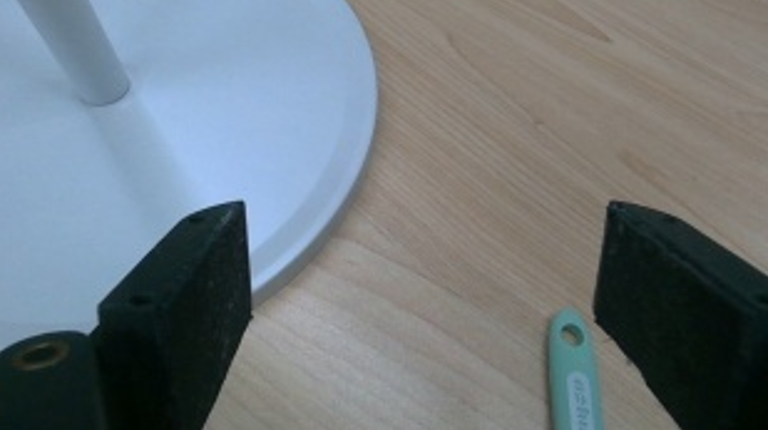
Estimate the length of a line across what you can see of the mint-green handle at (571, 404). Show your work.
Physical span ≈ 1.4 cm
Opposite edges: (553, 406), (600, 402)
Span in pixels = √((600 - 553)² + (406 - 402)²) = 47 px
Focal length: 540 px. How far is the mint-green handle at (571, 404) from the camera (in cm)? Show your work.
Depth = focal length × physical span / span in pixels = 540 × 1.4 / 47 = 16.1 cm
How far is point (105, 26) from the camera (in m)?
0.22
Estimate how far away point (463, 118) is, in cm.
22.2
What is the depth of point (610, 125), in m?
0.22
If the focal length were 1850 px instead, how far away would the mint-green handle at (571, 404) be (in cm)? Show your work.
Depth = focal length × physical span / span in pixels = 1850 × 1.4 / 47 = 55.1 cm
